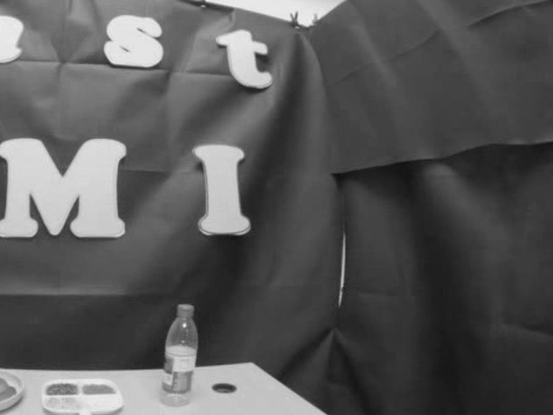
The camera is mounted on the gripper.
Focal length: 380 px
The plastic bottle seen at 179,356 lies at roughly 64.4 cm from the camera.
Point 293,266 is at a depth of 120.8 cm.
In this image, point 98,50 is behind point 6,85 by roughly 16.6 cm.
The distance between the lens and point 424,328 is 93.4 cm.
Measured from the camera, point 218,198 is 112.1 cm away.
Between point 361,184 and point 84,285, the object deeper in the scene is point 361,184.
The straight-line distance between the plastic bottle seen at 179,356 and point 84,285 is 42.7 cm.
